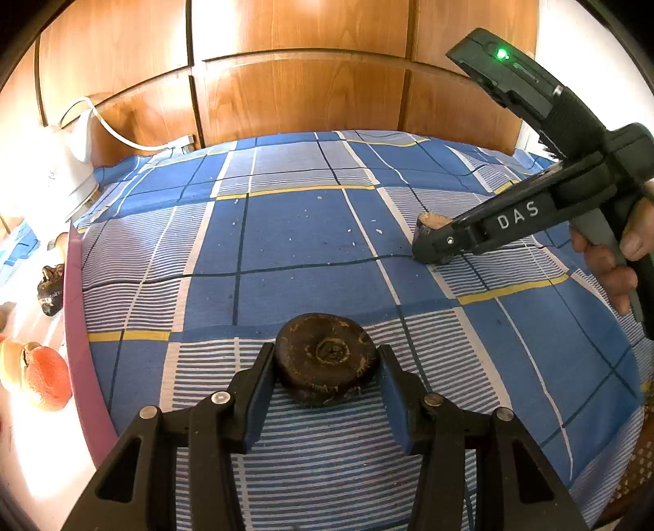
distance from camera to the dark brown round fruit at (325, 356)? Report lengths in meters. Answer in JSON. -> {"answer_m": 0.101}
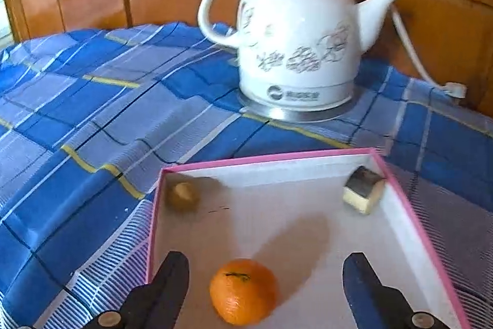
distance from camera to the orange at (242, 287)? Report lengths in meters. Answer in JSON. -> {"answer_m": 0.170}
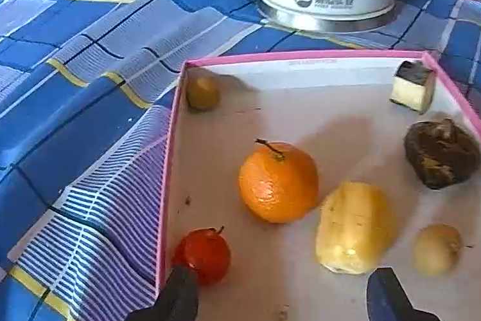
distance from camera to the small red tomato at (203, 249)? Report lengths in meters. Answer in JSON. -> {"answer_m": 0.172}
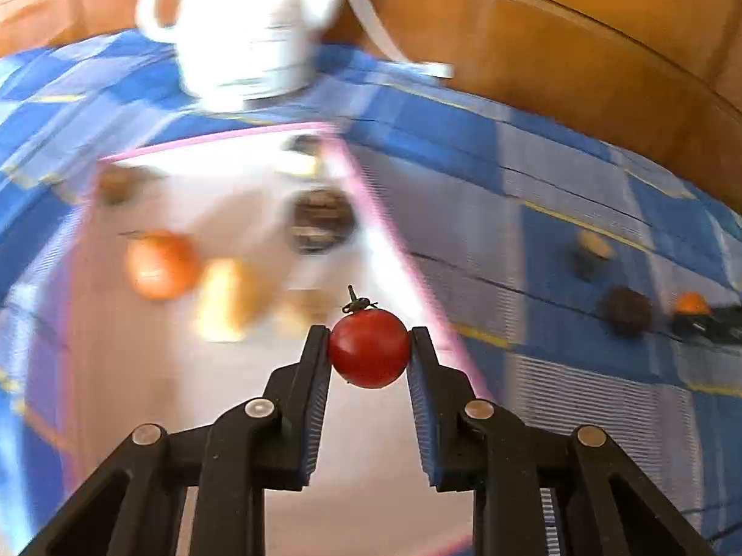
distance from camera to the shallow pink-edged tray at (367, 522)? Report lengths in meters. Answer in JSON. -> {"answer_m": 0.134}
